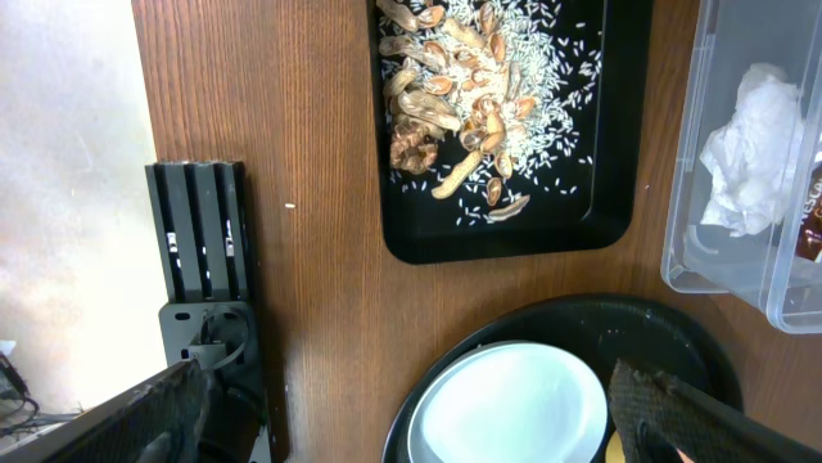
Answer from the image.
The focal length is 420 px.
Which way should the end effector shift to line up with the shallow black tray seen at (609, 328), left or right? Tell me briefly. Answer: My answer: right.
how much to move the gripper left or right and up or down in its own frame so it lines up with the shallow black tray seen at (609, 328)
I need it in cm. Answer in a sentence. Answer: Move 18 cm right and 17 cm down.
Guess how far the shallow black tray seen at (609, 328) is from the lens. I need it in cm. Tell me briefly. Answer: About 38 cm.
